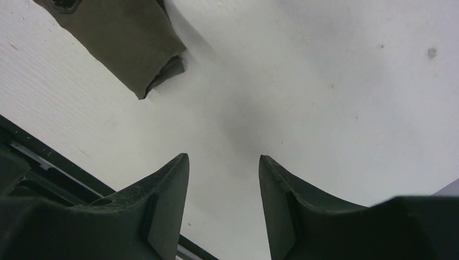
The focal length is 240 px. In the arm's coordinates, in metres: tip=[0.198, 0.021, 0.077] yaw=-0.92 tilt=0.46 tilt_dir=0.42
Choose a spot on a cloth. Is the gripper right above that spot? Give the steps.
Cloth: pixel (122, 28)
Where the gripper would land: (215, 117)
Error right in the picture ≈ -0.059 m
Error up in the picture ≈ 0.076 m
Picture right, in the arm's axes = (cos(yaw), sin(yaw)) = (cos(-0.92), sin(-0.92)) = (0.606, -0.796)
Picture up, in the arm's axes = (-sin(yaw), cos(yaw)) = (0.796, 0.606)
Move = error right × picture right + error up × picture up = -0.059 × (0.606, -0.796) + 0.076 × (0.796, 0.606) = (0.025, 0.093) m
New position = tip + move = (0.198, 0.021) + (0.025, 0.093) = (0.223, 0.114) m
Length of the move = √(0.025² + 0.093²) = 0.096 m
Lined up (within 0.02 m)? 0.096 ≥ 0.02, so no
